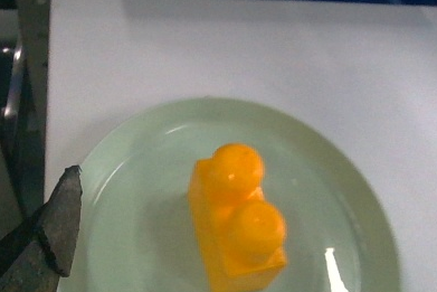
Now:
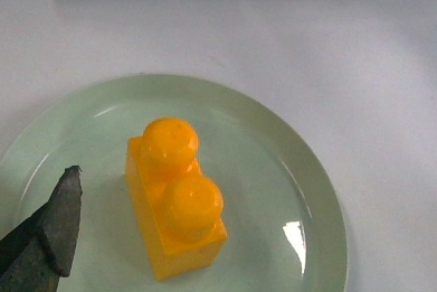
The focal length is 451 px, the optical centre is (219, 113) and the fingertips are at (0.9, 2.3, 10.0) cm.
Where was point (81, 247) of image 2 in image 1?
[141, 260]
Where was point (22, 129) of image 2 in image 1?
[96, 143]
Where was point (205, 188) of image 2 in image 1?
[269, 215]
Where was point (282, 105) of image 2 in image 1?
[339, 137]
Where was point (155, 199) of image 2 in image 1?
[219, 220]
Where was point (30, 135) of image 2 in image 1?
[103, 149]
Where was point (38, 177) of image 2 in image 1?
[107, 190]
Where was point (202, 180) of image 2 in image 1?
[268, 207]
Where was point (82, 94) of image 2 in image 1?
[151, 113]
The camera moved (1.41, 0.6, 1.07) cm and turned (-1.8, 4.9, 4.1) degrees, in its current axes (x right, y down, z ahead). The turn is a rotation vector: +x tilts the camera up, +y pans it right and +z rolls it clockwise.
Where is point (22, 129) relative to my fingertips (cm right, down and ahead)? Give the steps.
In image 1: (96, 143)
Lens distortion: small
Corrected for the turn = (96, 143) rotated by (1.8, -4.9, -4.1) degrees = (56, 140)
Disparity in x = 56 - 22 = 34 px
Pixels from centre = 56 - 219 = -163 px
Depth = (focal length * move right - pixels from centre * move ahead) / disparity = (451 * 1.41 - (-163) * 1.07) / 34 = (635.91 - (-174.41)) / 34 = 810.32 / 34 = 23.8 cm
Right of the camera = (x - centre x) * depth / focal length = (22 - 219) * 23.8 / 451 = -10.4 cm
Down from the camera = (y - centre y) * depth / focal length = (129 - 113) * 23.8 / 451 = 0.8 cm
From the fingertips = (right, down, depth) - fingertips = (-10.4, 0.8, 23.8) - (0.9, 2.3, 10.0) = (-11.3, -1.5, 13.8) cm
Would closing now pinch that exact spot? no
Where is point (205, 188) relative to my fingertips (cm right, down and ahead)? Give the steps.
In image 1: (269, 215)
Lens distortion: small
Corrected for the turn = (269, 215) rotated by (1.8, -4.9, -4.1) degrees = (237, 197)
Disparity in x = 237 - 205 = 32 px
Pixels from centre = 237 - 219 = 18 px
Depth = (focal length * move right - pixels from centre * move ahead) / disparity = (451 * 1.41 - 18 * 1.07) / 32 = (635.91 - 19.26) / 32 = 616.65 / 32 = 19.3 cm
Right of the camera = (x - centre x) * depth / focal length = (205 - 219) * 19.3 / 451 = -0.6 cm
Down from the camera = (y - centre y) * depth / focal length = (188 - 113) * 19.3 / 451 = 3.2 cm
From the fingertips = (right, down, depth) - fingertips = (-0.6, 3.2, 19.3) - (0.9, 2.3, 10.0) = (-1.5, 0.9, 9.3) cm
Would closing now pinch that exact spot? no
